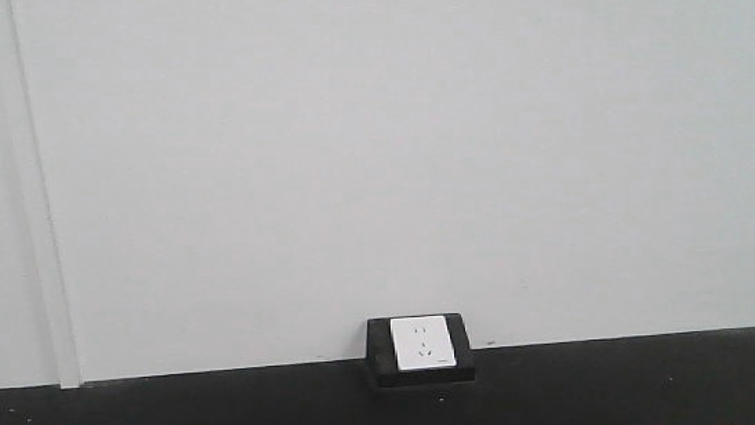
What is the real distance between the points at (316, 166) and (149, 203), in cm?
22.9
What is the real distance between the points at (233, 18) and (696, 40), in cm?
62.7
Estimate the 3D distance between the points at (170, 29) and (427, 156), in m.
0.37
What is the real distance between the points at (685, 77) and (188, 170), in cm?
69.9
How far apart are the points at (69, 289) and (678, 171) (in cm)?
89.9
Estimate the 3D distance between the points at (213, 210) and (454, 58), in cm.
37.8
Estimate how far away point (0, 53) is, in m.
0.79
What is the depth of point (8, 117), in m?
0.83
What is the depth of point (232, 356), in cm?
101.8
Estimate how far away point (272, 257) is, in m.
0.97
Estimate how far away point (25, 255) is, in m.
0.91
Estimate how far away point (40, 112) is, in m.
0.84
